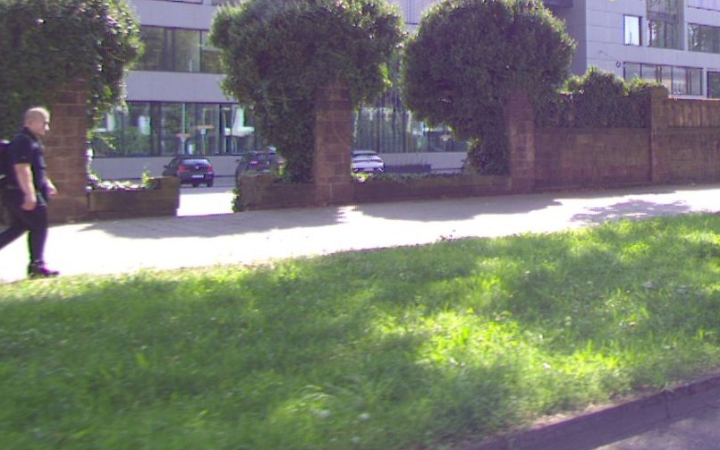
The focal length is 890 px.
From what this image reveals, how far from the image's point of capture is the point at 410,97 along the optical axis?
19.7 m

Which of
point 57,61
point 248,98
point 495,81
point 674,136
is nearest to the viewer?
point 57,61

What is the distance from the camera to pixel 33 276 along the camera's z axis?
28.2 ft

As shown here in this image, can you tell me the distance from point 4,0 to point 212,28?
4338mm

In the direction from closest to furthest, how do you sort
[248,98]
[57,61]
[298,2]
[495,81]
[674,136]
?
[57,61] < [298,2] < [248,98] < [495,81] < [674,136]

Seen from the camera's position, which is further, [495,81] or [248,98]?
[495,81]

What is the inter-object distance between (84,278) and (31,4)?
7066mm

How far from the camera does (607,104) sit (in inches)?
820

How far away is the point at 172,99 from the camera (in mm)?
51378

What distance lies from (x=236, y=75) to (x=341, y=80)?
2131 mm

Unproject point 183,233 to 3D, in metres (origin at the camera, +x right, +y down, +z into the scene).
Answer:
(-2.26, 0.08, 12.36)

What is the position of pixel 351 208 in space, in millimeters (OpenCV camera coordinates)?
(-123, -285, 15661)

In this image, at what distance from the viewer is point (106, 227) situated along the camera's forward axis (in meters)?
13.3

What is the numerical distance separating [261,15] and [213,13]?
0.91 meters

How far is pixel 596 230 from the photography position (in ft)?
36.4

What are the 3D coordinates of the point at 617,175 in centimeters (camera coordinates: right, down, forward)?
(625, -110, 2105)

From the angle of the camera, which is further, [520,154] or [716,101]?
[716,101]

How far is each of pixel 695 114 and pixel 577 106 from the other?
4.52 meters

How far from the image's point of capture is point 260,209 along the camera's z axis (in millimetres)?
15756

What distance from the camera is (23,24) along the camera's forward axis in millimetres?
14264

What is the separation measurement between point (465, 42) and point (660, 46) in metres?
57.7

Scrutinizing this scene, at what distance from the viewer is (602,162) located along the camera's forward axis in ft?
68.2

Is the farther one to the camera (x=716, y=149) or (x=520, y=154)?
(x=716, y=149)
